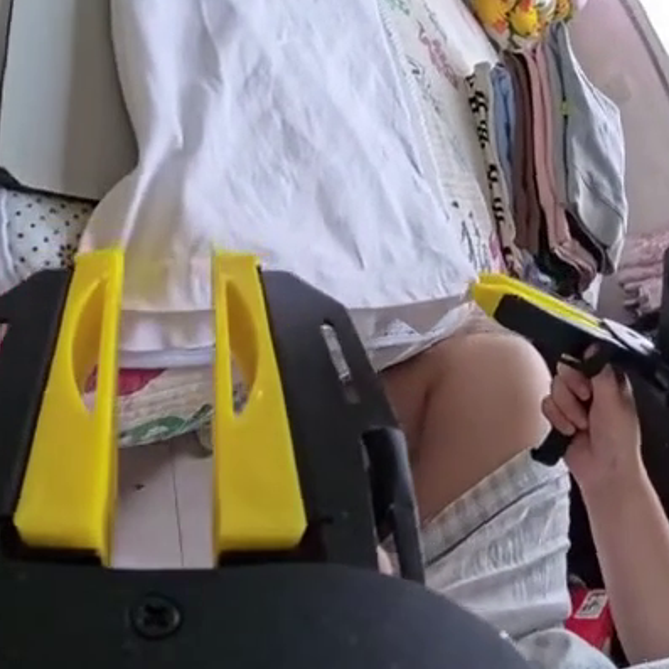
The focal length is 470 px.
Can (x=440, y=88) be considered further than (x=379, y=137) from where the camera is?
Yes

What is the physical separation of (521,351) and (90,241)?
46.4cm

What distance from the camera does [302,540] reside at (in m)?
0.070

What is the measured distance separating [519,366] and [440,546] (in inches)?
7.63

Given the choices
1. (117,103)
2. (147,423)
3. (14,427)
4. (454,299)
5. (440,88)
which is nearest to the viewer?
(14,427)

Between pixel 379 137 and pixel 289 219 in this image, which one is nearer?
pixel 289 219

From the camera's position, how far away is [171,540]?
2.381 feet

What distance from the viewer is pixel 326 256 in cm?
25.5

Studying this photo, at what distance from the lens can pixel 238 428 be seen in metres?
0.079

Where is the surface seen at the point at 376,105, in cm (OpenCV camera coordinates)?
(4.4, -18.8, 37.5)

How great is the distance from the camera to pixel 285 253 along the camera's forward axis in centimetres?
23.0

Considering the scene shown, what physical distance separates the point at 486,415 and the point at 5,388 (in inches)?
18.32

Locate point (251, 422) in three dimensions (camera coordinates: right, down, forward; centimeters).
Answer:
(-1.4, 1.5, 8.1)

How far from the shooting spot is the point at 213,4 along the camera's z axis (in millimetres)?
220

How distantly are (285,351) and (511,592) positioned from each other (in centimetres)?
36.0

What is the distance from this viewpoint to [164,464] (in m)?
0.732

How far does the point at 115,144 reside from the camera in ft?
0.576

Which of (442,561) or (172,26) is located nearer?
(172,26)

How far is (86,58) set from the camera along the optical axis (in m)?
0.166

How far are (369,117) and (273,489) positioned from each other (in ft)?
1.135

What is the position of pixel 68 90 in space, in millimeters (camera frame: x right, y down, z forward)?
(-107, -102, 157)

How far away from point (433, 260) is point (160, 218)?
8.79 inches

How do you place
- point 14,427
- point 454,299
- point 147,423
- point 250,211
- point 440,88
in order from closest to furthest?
1. point 14,427
2. point 250,211
3. point 147,423
4. point 454,299
5. point 440,88
